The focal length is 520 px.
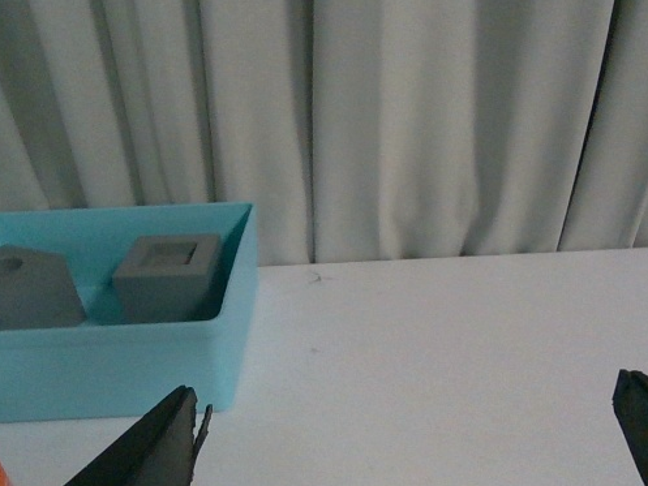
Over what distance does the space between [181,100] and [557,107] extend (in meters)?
0.41

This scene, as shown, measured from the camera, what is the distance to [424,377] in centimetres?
48.4

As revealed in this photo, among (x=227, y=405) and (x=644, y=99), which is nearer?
(x=227, y=405)

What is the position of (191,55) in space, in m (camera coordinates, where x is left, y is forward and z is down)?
(0.137, 0.552, -0.193)

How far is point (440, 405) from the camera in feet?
1.48

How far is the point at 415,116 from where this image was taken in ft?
1.94

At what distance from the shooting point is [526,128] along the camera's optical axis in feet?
1.91

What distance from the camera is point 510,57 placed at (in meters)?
0.55

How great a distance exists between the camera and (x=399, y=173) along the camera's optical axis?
0.62 m

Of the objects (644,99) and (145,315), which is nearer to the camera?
(145,315)

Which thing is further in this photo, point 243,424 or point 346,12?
point 346,12

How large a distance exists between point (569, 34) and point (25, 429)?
642mm

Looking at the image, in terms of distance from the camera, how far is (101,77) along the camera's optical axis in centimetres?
55.9

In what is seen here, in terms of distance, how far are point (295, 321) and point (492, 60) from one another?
1.161 feet

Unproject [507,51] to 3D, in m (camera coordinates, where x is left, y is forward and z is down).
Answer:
(-0.195, 0.552, -0.202)

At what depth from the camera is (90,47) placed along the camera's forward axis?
0.54 metres

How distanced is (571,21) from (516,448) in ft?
1.38

